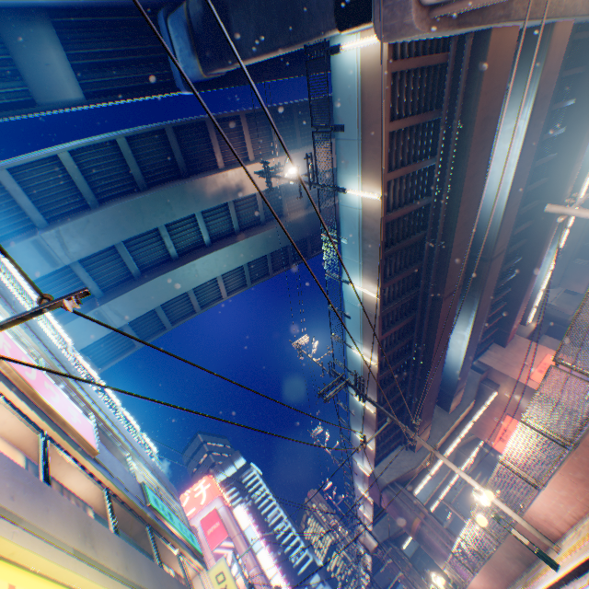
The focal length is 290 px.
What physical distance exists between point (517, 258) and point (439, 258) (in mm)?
17962

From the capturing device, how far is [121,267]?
69.2ft

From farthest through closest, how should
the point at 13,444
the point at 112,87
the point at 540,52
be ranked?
the point at 112,87, the point at 540,52, the point at 13,444

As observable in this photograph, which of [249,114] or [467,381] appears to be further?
[467,381]

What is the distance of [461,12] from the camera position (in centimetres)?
773

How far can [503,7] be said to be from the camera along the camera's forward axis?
28.0ft

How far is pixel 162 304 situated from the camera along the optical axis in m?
22.3

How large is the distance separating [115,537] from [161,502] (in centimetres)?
553

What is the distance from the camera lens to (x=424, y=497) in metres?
34.4

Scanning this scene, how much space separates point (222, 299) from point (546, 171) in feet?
94.0

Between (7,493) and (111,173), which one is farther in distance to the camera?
(111,173)

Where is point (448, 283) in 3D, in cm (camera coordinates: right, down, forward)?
(831, -57, 1587)

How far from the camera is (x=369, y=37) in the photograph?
9555mm

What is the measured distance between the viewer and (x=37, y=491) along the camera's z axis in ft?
15.8

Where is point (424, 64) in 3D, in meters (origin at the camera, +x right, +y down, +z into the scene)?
(4.59, -8.10, 10.38)

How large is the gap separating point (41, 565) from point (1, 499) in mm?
1173

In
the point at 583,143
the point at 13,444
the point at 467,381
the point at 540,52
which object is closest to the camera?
the point at 13,444

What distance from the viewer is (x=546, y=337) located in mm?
36656

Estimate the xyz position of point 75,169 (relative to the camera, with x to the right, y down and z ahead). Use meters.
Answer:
(-12.93, -7.34, 17.34)

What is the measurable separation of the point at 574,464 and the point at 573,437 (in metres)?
1.03

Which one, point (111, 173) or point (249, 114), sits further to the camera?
point (249, 114)

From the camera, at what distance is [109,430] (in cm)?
1072

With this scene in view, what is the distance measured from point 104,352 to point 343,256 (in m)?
19.8
